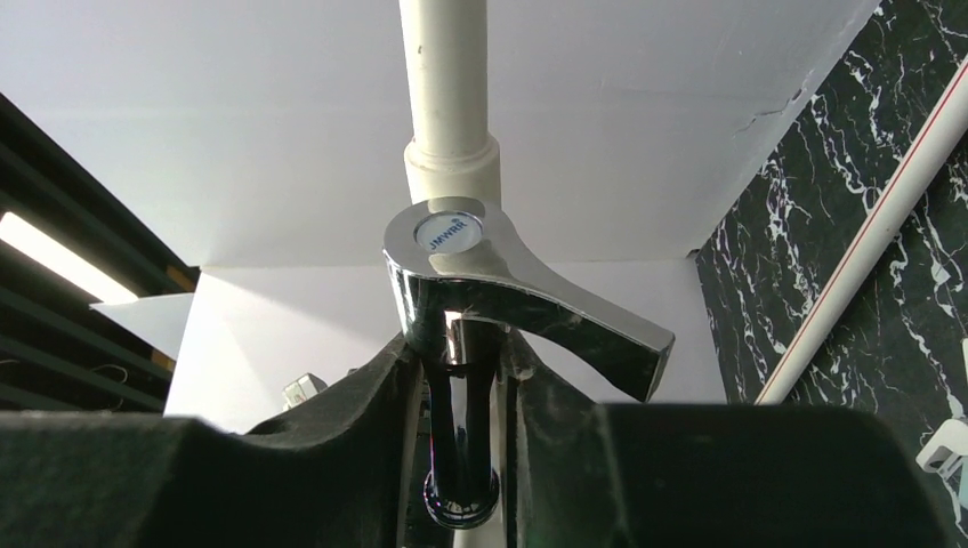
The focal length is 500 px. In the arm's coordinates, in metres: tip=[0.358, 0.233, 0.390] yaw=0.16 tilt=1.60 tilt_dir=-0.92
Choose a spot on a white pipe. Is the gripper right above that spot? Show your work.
White pipe: pixel (452, 159)
Going straight down, the gripper lands: right of the picture
Gap right in the picture ≈ 0.003 m
Gap up in the picture ≈ -0.059 m
Picture right, in the arm's axes = (cos(yaw), sin(yaw)) = (cos(0.16), sin(0.16)) = (0.987, 0.159)
Picture up, in the arm's axes = (-sin(yaw), cos(yaw)) = (-0.159, 0.987)
Move = gap right × picture right + gap up × picture up = 0.003 × (0.987, 0.159) + (-0.059) × (-0.159, 0.987) = (0.012, -0.058) m
Target = tip + move = (0.358, 0.233) + (0.012, -0.058) = (0.370, 0.175) m
Length of the move = √(0.012² + (-0.058)²) = 0.059 m
Lined up (within 0.02 m)? 0.059 ≥ 0.02, so no
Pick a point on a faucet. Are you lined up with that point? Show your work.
Faucet: pixel (478, 290)
Going straight down, the gripper lands: right of the picture
Gap right in the picture ≈ -0.047 m
Gap up in the picture ≈ -0.006 m
Picture right, in the arm's axes = (cos(yaw), sin(yaw)) = (cos(0.16), sin(0.16)) = (0.987, 0.159)
Picture up, in the arm's axes = (-sin(yaw), cos(yaw)) = (-0.159, 0.987)
Move = gap right × picture right + gap up × picture up = -0.047 × (0.987, 0.159) + (-0.006) × (-0.159, 0.987) = (-0.045, -0.013) m
Target = tip + move = (0.358, 0.233) + (-0.045, -0.013) = (0.313, 0.220) m
Length of the move = √((-0.045)² + (-0.013)²) = 0.047 m
Lined up (within 0.02 m)? 0.047 ≥ 0.02, so no
